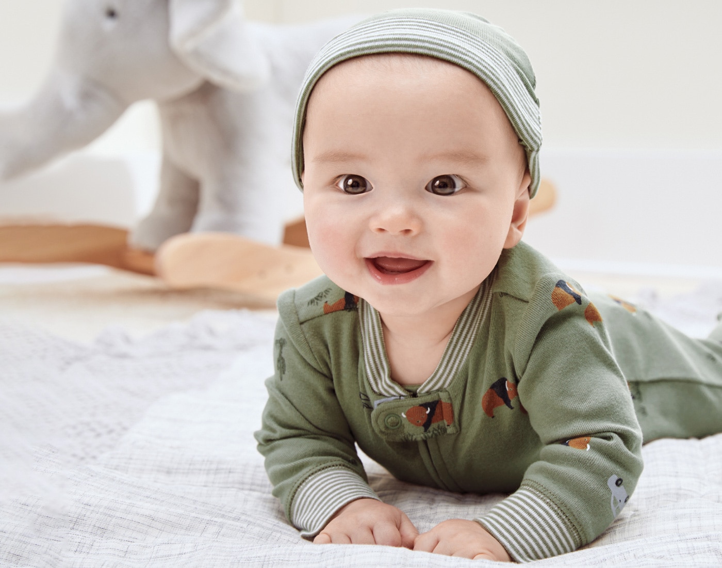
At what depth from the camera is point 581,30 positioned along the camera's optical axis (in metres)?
1.98

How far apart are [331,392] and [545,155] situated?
155 cm

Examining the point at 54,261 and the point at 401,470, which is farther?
the point at 54,261

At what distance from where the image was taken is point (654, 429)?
0.67 m

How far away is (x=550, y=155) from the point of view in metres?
1.99

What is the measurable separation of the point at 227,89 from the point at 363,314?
37.8 inches

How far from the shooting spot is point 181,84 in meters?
1.35

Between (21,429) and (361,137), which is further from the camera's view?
(21,429)

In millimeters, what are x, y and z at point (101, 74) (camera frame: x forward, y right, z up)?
(1307, -459, 370)

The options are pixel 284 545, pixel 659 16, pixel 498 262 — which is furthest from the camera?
pixel 659 16

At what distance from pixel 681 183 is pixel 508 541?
5.36 feet

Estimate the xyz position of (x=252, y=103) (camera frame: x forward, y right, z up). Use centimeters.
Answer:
(145, -21, 35)

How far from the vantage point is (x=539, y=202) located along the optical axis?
1755 mm

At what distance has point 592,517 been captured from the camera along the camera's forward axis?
1.56 feet

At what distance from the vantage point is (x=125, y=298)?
160 centimetres

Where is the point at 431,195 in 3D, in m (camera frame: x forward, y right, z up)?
(0.47, 0.04, 0.06)

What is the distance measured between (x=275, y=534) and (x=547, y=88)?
1769 millimetres

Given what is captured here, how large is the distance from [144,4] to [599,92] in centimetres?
124

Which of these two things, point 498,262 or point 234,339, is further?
point 234,339

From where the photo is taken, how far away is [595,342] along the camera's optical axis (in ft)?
1.69

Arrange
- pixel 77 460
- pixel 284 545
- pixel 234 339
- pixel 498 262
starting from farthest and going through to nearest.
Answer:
1. pixel 234 339
2. pixel 77 460
3. pixel 498 262
4. pixel 284 545

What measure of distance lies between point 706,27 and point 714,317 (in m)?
1.02

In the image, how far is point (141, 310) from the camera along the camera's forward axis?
4.87 feet
